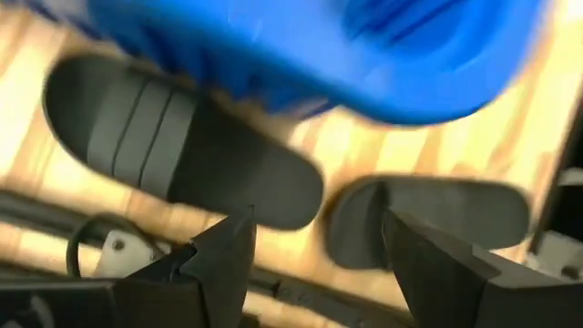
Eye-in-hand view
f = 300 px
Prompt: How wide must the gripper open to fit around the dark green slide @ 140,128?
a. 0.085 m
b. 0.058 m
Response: a

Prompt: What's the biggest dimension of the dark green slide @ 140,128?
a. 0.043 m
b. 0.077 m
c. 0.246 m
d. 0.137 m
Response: c

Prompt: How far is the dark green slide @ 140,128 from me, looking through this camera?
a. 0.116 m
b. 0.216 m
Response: b

